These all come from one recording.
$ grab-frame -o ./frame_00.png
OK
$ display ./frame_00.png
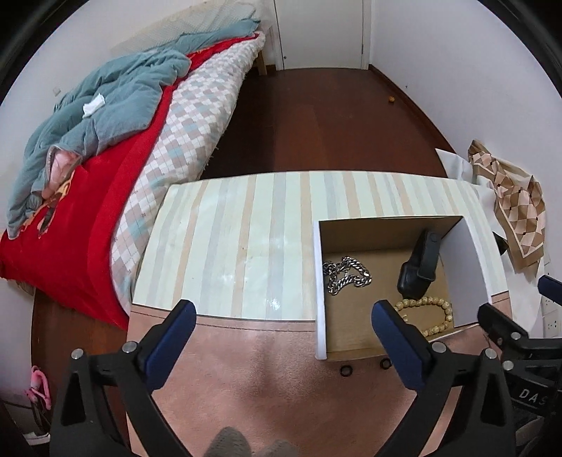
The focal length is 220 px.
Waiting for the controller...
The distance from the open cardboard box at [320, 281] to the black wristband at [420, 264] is 11.2 cm.
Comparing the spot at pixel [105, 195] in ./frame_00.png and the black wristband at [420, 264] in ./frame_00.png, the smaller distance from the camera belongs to the black wristband at [420, 264] in ./frame_00.png.
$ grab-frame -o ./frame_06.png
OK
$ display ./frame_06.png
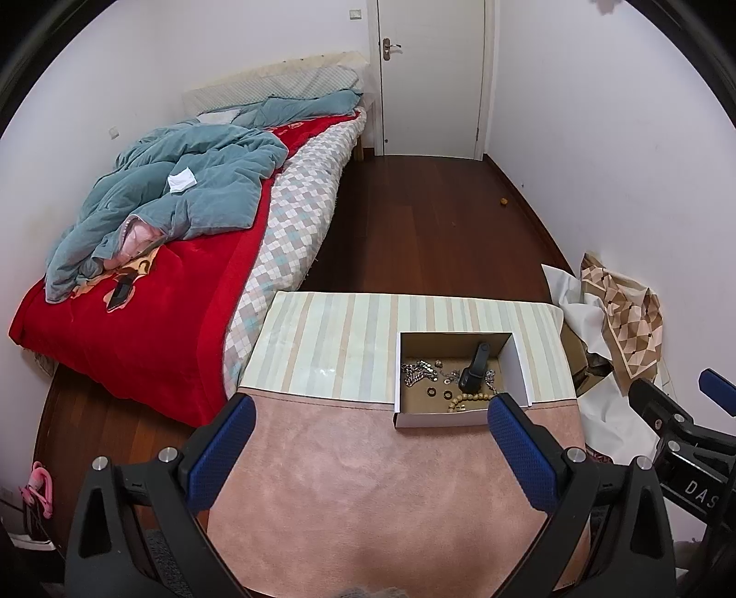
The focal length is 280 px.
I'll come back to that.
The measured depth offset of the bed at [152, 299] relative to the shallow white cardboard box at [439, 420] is 13.5 cm.
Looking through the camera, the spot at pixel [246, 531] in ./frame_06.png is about 27.6 cm away.
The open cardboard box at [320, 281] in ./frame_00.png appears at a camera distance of 16.7 cm.
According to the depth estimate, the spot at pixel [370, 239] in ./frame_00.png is 22.2 cm from the camera.
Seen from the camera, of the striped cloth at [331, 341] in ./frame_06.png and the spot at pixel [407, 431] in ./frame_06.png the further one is the striped cloth at [331, 341] in ./frame_06.png.
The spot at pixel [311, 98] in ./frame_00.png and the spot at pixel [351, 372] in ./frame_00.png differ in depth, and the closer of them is the spot at pixel [351, 372] in ./frame_00.png.
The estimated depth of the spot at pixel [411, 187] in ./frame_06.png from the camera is 173.1 cm.
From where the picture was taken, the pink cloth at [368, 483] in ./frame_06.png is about 32.8 cm away.
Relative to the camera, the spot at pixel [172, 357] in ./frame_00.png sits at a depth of 7.6 cm.
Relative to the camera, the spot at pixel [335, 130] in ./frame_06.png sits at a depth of 121.6 cm.
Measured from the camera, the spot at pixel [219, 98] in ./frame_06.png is 153.9 cm away.
